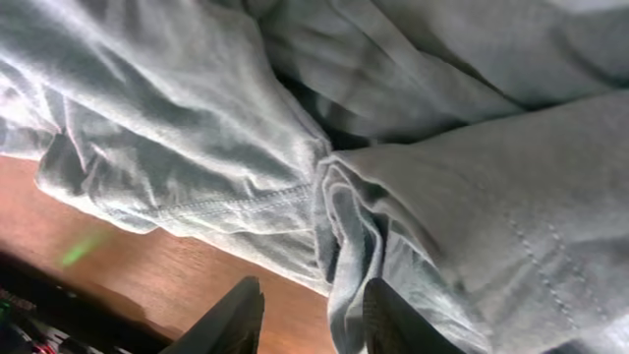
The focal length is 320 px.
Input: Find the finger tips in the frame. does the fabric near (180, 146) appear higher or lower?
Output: higher
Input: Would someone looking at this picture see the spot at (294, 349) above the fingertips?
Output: no
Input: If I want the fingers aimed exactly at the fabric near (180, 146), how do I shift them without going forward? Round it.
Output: left 6 cm / up 3 cm
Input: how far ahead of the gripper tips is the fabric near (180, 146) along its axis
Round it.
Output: approximately 5 cm
